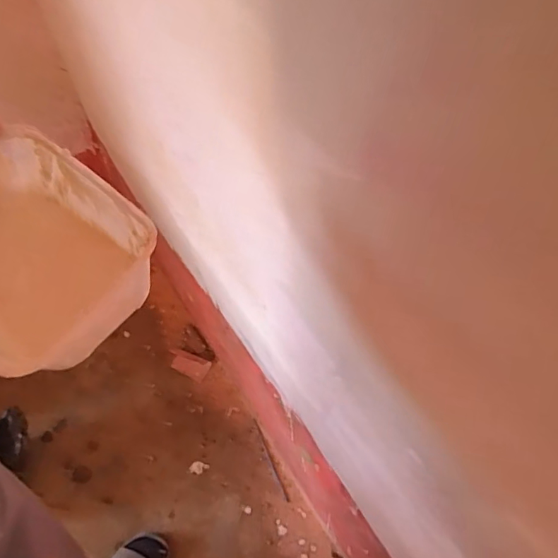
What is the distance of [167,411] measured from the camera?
130.9 cm

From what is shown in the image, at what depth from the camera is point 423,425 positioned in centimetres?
37.3

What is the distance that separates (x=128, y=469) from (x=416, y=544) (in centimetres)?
88.1

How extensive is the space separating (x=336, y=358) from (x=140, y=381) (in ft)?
3.402

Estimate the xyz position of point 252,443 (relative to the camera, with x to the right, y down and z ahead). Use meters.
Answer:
(-0.070, 0.439, 1.234)

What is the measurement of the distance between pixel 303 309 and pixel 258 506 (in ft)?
2.698

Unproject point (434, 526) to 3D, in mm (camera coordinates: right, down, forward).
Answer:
(158, 251, 471)

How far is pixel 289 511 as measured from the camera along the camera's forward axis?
112.6cm

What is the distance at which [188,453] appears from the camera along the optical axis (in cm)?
123.4

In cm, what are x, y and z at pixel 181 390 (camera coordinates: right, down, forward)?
(-28.2, 32.3, 133.9)

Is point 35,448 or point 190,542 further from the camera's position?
point 35,448

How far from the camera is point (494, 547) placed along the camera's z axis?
1.218ft

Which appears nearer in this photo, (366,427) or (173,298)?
(366,427)

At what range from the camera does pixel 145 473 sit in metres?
1.202

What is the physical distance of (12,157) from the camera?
34.5 cm

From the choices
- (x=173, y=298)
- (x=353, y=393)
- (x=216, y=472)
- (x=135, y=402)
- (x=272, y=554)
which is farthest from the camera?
(x=173, y=298)

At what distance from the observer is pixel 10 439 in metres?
1.135

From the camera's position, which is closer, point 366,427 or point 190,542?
point 366,427

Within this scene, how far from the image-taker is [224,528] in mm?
1109

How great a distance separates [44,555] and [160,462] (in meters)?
0.440

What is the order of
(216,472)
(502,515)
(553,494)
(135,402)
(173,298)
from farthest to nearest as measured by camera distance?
(173,298) → (135,402) → (216,472) → (502,515) → (553,494)

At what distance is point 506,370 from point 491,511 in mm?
123

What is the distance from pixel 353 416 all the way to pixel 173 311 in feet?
3.492
